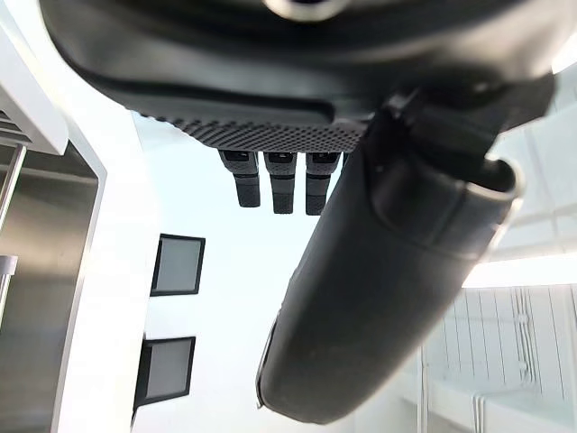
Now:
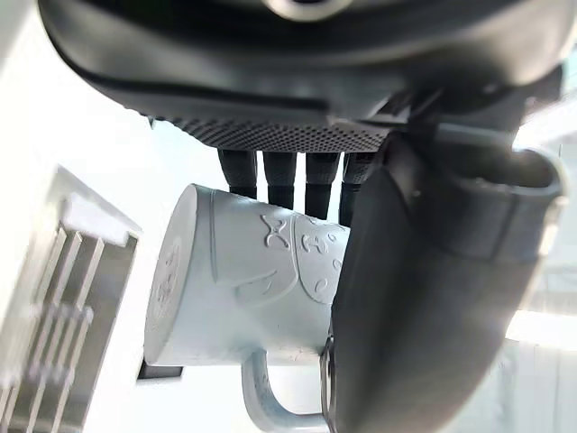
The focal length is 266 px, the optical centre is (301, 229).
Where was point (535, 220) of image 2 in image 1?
moved
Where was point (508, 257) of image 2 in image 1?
moved
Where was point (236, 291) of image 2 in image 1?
out of view
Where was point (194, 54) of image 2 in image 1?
on the gripper
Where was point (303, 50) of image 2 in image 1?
on the gripper
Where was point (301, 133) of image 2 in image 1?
on the gripper
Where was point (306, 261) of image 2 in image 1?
out of view
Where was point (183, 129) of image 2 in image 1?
on the gripper
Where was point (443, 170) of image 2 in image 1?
on the gripper
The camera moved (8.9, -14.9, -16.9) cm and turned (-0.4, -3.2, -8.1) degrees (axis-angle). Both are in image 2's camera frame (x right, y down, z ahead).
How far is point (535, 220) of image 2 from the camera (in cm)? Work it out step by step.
Same point in image 1: it moved, so can't triangulate
Depth by eye ≈ 4.3 cm
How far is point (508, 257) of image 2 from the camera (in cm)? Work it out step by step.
Same point in image 1: it moved, so can't triangulate
Depth by eye ≈ 4.5 cm
